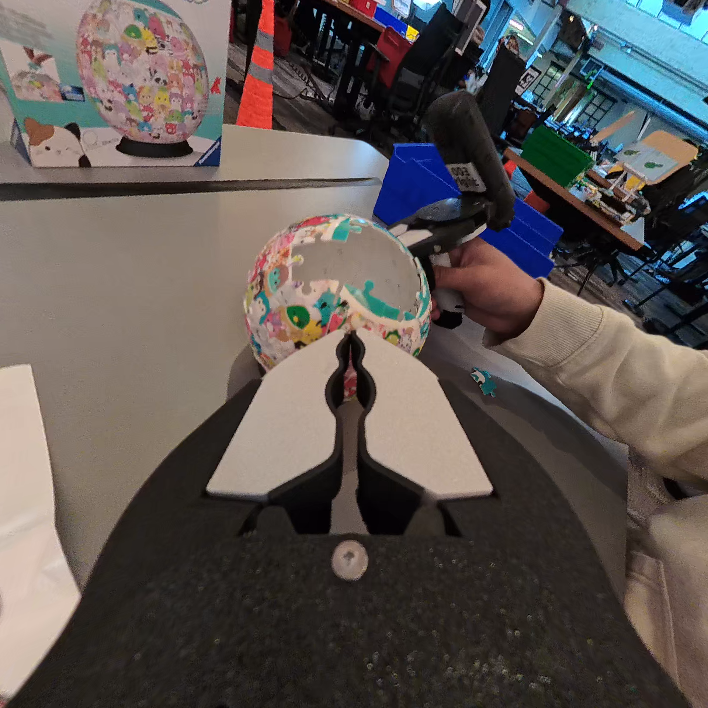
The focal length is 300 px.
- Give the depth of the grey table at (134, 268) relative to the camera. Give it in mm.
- 253 millimeters
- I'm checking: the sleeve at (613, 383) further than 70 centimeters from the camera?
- no
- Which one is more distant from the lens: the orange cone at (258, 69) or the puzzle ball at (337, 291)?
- the orange cone
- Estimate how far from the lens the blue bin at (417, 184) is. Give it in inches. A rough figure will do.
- 17 inches
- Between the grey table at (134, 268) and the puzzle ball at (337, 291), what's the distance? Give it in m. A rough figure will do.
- 0.21 meters
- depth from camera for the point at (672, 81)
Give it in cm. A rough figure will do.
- 462 centimeters
